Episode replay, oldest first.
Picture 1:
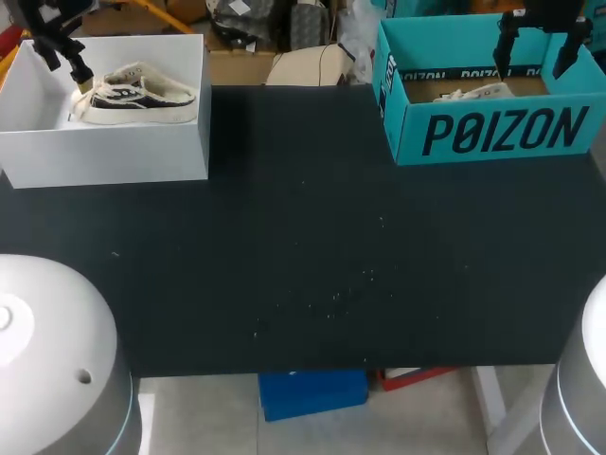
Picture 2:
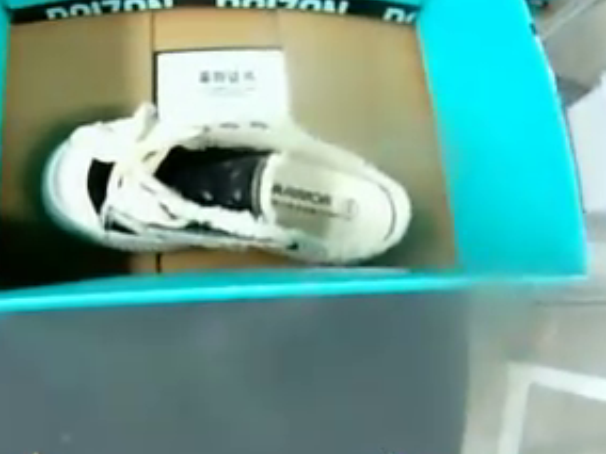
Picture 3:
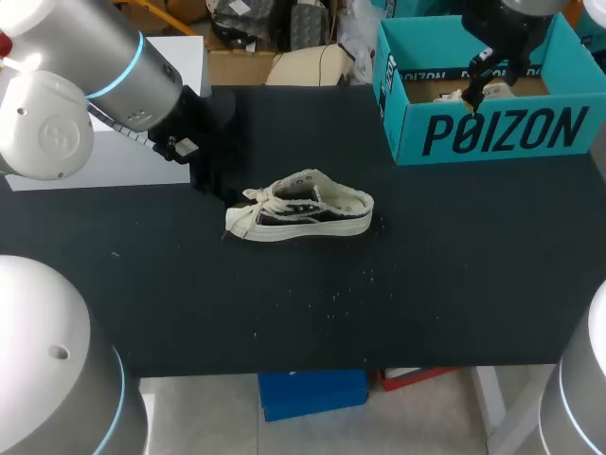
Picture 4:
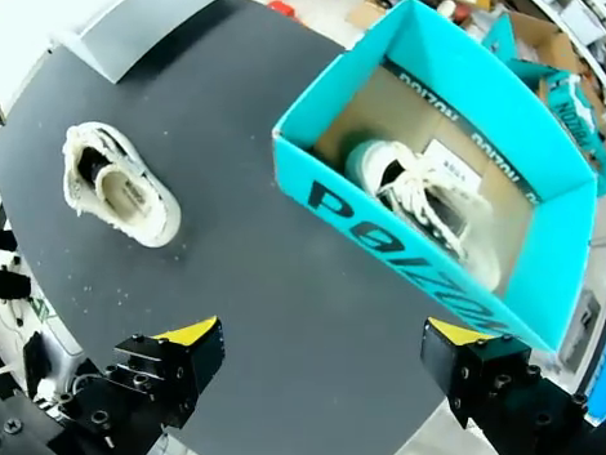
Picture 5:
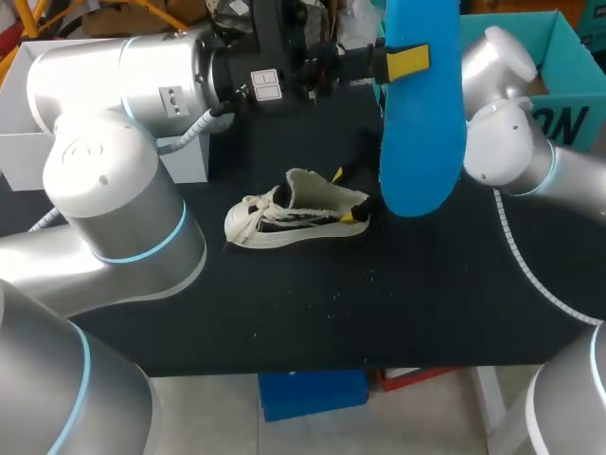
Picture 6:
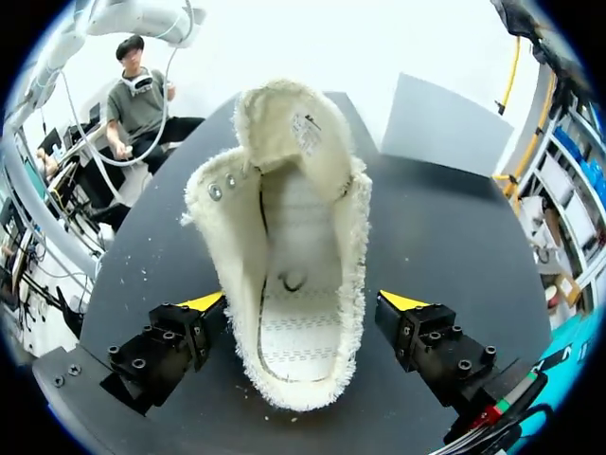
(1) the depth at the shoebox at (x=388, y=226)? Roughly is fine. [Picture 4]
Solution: 22 centimetres or so.
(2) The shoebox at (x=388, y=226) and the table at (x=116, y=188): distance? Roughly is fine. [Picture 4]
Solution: Looks like 35 centimetres.
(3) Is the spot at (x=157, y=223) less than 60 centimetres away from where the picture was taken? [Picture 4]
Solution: Yes.
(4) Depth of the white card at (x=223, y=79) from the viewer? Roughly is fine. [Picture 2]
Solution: It's about 37 centimetres away.
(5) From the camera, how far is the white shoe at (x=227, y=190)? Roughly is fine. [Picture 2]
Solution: It's 27 centimetres away.
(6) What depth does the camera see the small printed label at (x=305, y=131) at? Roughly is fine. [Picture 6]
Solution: Roughly 12 centimetres from the viewpoint.
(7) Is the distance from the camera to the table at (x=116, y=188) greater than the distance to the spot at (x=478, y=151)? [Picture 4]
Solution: No.
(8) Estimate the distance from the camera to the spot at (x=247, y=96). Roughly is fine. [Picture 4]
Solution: Maybe 37 centimetres.
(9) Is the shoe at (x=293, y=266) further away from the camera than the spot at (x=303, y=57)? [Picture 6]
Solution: No.
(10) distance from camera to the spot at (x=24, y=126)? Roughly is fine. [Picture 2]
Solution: Around 33 centimetres.
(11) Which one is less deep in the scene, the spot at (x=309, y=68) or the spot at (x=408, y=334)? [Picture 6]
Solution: It looks like the spot at (x=408, y=334) is nearer.
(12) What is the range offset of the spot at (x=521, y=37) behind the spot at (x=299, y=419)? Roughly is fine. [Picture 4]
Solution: It's 46 centimetres deeper.
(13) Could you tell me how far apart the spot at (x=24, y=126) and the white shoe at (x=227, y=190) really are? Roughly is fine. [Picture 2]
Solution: approx 20 centimetres
